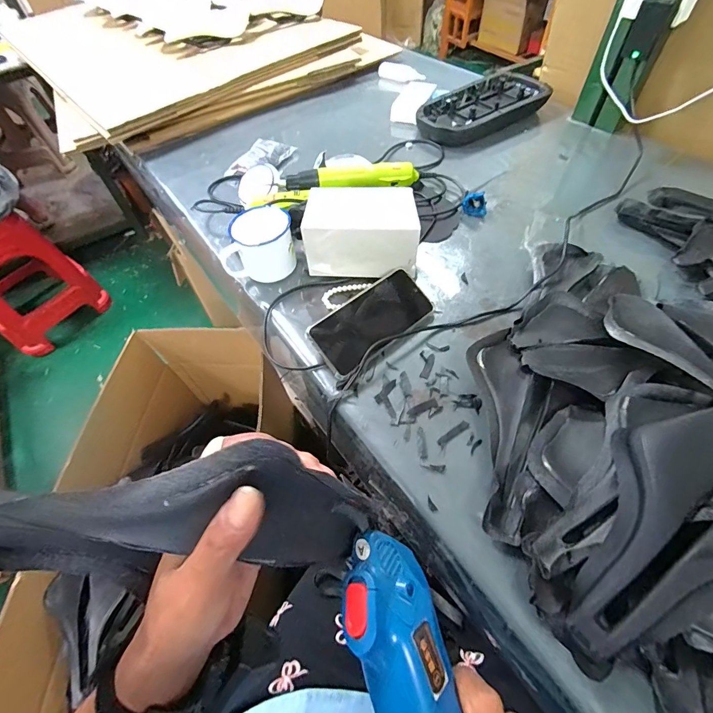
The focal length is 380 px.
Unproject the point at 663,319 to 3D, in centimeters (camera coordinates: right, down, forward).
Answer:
(36.0, -4.6, 45.6)

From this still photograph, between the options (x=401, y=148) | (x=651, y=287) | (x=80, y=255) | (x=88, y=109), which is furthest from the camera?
(x=80, y=255)

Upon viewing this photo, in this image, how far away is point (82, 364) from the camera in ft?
5.043

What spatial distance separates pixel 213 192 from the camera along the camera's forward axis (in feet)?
2.351

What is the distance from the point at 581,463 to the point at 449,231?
1.309 ft

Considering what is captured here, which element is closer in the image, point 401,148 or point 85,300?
point 401,148

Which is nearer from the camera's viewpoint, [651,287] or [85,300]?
[651,287]

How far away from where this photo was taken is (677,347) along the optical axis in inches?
16.89

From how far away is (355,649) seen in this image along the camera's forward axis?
0.632ft

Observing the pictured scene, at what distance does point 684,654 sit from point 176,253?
1235 mm

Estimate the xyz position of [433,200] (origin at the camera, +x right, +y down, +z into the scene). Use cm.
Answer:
(13.4, -27.4, 65.4)

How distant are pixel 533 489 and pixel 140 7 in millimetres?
1751

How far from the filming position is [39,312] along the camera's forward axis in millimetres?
1498

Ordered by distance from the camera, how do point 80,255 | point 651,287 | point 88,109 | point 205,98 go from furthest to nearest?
point 80,255 > point 88,109 > point 205,98 > point 651,287

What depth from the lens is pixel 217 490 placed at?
18.7 centimetres

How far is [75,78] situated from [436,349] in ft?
6.089

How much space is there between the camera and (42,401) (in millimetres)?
1449

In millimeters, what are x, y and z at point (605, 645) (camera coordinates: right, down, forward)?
(172, 199, 279)

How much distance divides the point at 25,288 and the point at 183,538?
2.179m

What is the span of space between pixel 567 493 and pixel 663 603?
87mm

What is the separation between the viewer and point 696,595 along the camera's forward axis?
0.278 meters

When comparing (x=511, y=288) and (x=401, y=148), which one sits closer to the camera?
(x=511, y=288)

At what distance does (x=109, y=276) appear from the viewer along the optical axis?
1801mm
